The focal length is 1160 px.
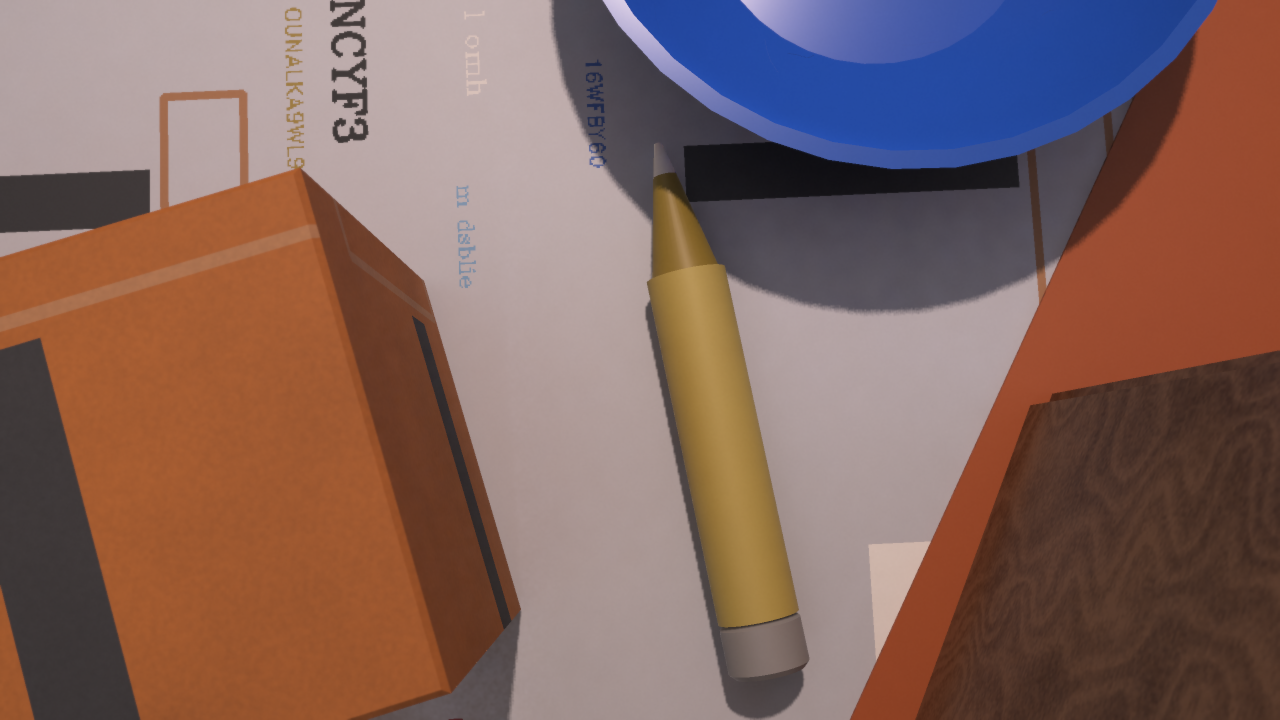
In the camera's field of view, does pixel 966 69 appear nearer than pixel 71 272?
No

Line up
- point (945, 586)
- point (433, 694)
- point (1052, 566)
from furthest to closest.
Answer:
1. point (945, 586)
2. point (1052, 566)
3. point (433, 694)

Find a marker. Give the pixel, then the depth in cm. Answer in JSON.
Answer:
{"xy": [721, 442], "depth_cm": 19.9}

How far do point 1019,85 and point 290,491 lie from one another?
0.470 ft

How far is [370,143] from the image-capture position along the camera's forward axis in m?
0.219

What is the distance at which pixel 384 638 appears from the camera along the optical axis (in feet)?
0.425

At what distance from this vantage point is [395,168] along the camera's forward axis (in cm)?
21.8

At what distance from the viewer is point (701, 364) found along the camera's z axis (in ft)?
0.657

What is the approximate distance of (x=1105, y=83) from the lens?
0.190 metres

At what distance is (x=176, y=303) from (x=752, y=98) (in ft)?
0.340

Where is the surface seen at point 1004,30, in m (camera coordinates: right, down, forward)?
(0.067, -0.061, 0.215)

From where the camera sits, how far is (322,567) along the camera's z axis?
0.130 metres

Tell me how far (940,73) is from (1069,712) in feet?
0.384

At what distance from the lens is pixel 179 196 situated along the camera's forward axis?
0.217 m

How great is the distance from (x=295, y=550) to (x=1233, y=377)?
113 millimetres

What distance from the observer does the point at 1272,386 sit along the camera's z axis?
0.428ft

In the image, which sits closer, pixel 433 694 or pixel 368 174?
pixel 433 694

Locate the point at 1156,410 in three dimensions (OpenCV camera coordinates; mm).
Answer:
(70, 7, 158)
